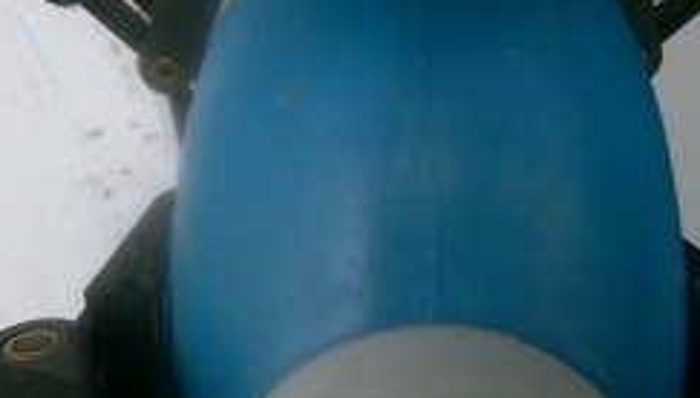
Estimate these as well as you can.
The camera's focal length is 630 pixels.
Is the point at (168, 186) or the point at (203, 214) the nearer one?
The point at (203, 214) sits closer.
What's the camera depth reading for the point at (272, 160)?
Roughly 6.9 centimeters from the viewpoint.
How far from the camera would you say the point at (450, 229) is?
Around 6.5 centimeters.
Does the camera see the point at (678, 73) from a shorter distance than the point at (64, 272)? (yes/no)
Yes
